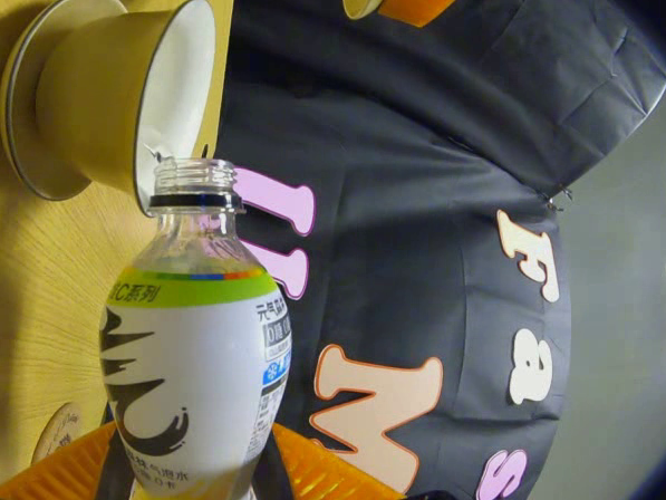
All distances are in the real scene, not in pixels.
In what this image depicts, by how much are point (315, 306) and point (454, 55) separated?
900 millimetres

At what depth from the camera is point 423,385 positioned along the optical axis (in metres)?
0.744

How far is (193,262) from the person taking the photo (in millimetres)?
86

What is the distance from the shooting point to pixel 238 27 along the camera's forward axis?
0.728 meters

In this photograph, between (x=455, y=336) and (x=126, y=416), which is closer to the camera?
(x=126, y=416)

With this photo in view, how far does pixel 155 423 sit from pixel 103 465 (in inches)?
1.25

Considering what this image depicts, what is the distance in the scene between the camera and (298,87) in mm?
816

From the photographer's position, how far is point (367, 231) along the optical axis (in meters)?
0.811

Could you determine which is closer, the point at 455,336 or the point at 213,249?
the point at 213,249

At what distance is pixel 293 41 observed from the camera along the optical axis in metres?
0.780

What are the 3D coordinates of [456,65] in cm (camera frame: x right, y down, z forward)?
(42.4, -59.0, 88.2)

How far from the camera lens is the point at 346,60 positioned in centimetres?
83.3

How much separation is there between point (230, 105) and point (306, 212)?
0.339 m

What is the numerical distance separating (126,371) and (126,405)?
0.043 feet

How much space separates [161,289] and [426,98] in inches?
41.01

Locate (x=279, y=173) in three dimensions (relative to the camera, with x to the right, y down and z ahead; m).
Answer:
(-0.111, -0.192, 0.774)

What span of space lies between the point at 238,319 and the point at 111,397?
0.046 m

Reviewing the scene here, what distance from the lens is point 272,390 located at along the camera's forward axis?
0.314 ft

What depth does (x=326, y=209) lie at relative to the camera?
0.791m

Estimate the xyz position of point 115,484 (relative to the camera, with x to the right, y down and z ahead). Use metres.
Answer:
(-0.055, 0.079, 0.068)

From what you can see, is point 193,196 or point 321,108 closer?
point 193,196
